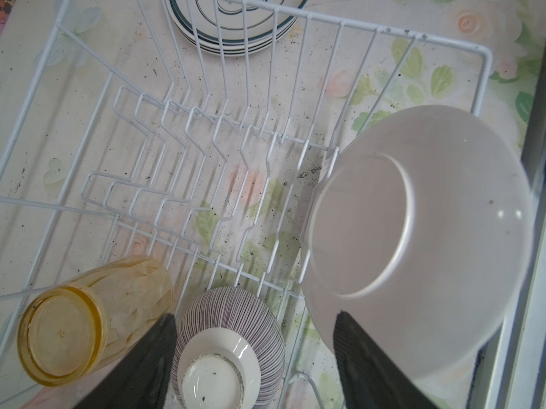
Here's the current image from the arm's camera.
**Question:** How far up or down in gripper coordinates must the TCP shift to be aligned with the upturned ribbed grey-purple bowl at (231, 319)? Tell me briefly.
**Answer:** It's 90mm down in the gripper's frame.

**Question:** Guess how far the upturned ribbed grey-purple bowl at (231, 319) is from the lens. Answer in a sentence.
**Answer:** Relative to the camera, the upturned ribbed grey-purple bowl at (231, 319) sits at a depth of 199mm.

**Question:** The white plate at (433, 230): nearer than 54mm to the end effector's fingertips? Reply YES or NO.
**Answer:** NO.

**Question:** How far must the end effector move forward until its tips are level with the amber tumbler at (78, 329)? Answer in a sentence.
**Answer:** Measured along the approach axis, the fingertips are short of the amber tumbler at (78, 329) by 46mm.

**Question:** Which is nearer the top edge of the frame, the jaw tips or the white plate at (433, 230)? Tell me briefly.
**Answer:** The white plate at (433, 230) is nearer the top of the frame than the jaw tips.

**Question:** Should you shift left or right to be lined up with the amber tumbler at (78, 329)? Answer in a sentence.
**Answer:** With the gripper as reference, the amber tumbler at (78, 329) sits to the left.

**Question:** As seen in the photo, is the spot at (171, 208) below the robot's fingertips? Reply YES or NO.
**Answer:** NO.

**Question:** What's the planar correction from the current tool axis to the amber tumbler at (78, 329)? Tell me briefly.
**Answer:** You'd move 123mm left and 63mm down.

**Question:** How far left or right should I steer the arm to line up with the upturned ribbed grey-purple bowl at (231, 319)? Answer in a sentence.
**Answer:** To be in line with the upturned ribbed grey-purple bowl at (231, 319), the fingertips should slide 20mm left.

